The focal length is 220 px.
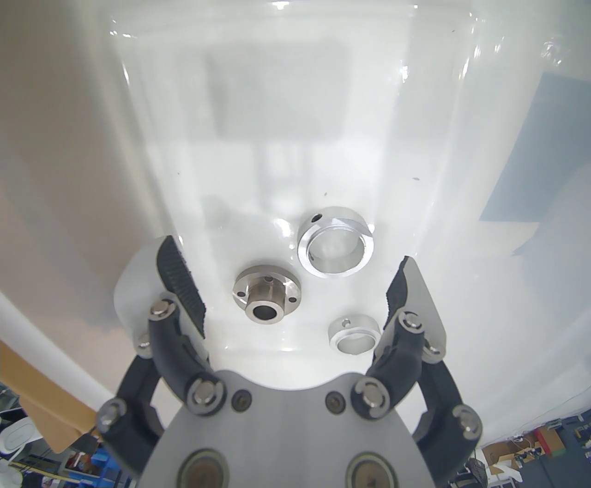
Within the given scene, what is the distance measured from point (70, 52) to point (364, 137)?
14.1 cm

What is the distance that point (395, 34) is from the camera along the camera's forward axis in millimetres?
93

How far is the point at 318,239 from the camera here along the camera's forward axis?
15.5cm

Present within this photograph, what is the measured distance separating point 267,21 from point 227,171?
7.1cm

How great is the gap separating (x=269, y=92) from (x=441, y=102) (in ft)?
0.289

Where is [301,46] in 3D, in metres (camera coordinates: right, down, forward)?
(0.006, -0.091, 0.097)

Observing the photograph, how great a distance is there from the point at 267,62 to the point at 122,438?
150mm

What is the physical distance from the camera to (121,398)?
2.57 inches

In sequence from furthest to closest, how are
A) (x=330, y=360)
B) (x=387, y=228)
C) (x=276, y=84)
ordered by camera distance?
(x=330, y=360), (x=387, y=228), (x=276, y=84)

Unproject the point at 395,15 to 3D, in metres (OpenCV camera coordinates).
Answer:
(0.047, -0.102, 0.089)

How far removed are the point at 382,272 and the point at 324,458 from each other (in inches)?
5.81

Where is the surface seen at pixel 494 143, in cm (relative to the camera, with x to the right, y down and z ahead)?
(11.7, -5.8, 11.7)

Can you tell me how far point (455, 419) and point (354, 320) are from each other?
14.5 cm

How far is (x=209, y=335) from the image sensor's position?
227 millimetres

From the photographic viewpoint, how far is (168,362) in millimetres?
66

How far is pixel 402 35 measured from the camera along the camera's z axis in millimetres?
93

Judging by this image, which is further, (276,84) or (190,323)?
(276,84)

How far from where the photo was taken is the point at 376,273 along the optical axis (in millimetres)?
176

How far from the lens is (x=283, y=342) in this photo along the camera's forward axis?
0.234 metres

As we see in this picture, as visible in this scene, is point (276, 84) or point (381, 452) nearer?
point (381, 452)

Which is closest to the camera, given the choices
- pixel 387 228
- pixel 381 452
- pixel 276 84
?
pixel 381 452

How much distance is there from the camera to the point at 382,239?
157 mm

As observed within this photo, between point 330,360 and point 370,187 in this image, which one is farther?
point 330,360
